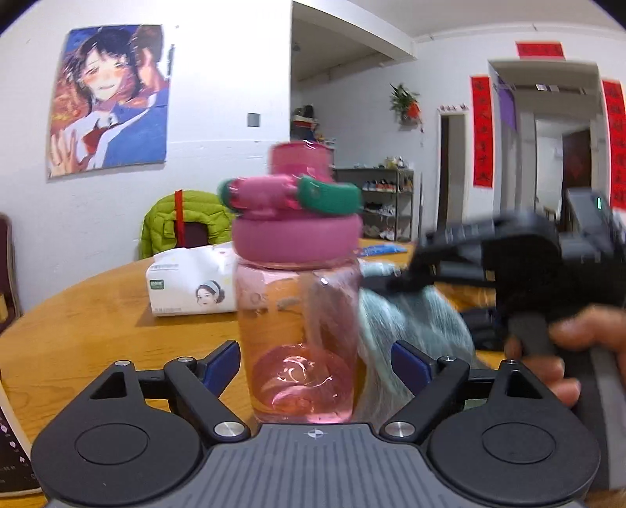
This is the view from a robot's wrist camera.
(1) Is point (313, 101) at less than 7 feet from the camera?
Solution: No.
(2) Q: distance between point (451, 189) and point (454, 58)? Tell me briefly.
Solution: The direct distance between point (451, 189) and point (454, 58) works out to 4.7 feet.
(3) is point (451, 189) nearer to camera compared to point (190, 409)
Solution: No.
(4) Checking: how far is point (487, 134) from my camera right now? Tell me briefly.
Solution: In this image, the depth of point (487, 134) is roughly 7.1 feet.
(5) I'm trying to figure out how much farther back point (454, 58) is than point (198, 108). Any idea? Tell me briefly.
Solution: The camera's distance to point (454, 58) is greater than its distance to point (198, 108) by 2.3 feet.
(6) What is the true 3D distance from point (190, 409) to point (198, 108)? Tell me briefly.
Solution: The estimated distance from point (198, 108) to point (190, 409) is 5.9 feet.
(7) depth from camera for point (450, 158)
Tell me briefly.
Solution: Measured from the camera, point (450, 158) is 8.4 feet away.
